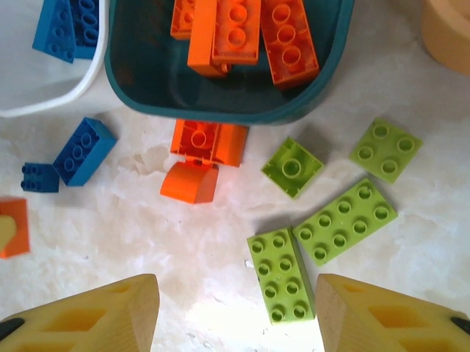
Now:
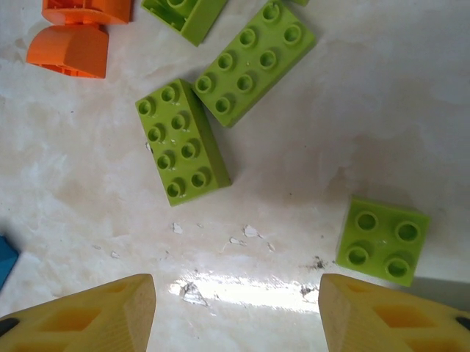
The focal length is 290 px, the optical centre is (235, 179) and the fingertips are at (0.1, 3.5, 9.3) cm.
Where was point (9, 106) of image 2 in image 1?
[121, 205]
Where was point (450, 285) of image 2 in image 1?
out of view
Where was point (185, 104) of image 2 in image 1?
[290, 250]
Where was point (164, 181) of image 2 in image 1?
[268, 304]
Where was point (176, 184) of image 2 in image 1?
[280, 311]
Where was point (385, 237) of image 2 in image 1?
out of view
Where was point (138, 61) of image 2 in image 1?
[243, 195]
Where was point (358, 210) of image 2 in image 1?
out of view
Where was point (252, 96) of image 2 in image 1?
[342, 249]
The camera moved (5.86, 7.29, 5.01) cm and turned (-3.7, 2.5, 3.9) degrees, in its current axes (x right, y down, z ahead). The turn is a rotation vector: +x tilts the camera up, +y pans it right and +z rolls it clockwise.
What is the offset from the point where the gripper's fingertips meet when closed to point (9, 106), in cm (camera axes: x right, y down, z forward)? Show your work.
Same point in image 1: (121, 205)
Lens distortion: small
With the camera's turn undone = (121, 205) rotated by (3.7, -2.5, -3.9) degrees = (108, 195)
Disparity in x = 108 - 9 = 99 px
Pixels from centre = 108 - 235 = -127 px
Depth = (focal length · move right - pixels from centre · move ahead) / disparity = (290 · 5.86 - (-127) · 5.01) / 99 = (1699.4 - (-636.27)) / 99 = 2335.67 / 99 = 23.6 cm
Right of the camera ≈ -18.7 cm
Down from the camera ≈ -6.0 cm
From the fingertips = (right, down, depth) - fingertips = (-18.7, -6.0, 23.6) - (0.1, 3.5, 9.3) = (-18.8, -9.5, 14.3) cm
If I closed now, would that point be between the fingertips? no
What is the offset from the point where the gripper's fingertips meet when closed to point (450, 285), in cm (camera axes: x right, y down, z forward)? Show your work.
Same point in image 1: out of view, so can't triangulate
Depth ≈ 13.3 cm
Right of the camera ≈ 10.0 cm
Down from the camera ≈ 5.0 cm
From the fingertips = (right, down, depth) - fingertips = (10.0, 5.0, 13.3) - (0.1, 3.5, 9.3) = (9.9, 1.5, 4.0) cm
If I closed now, would that point be between the fingertips? no
